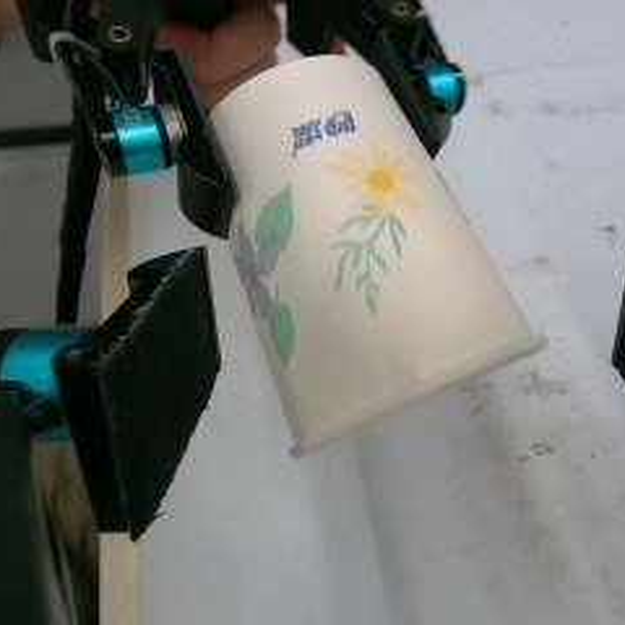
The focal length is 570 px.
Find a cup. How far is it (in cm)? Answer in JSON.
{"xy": [386, 311], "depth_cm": 11.6}
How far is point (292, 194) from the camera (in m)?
0.125
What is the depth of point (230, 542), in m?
0.208
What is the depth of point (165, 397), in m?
0.085
